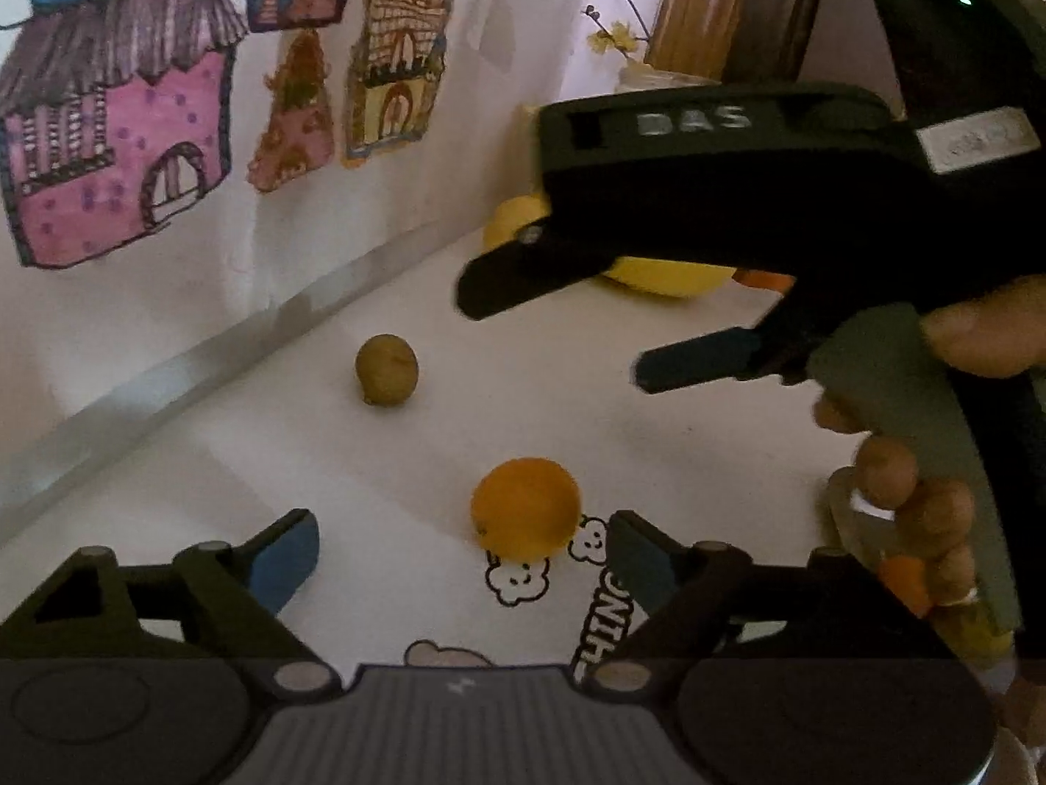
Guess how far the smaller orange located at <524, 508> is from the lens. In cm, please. about 16.2 cm
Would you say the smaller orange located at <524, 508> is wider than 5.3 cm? no
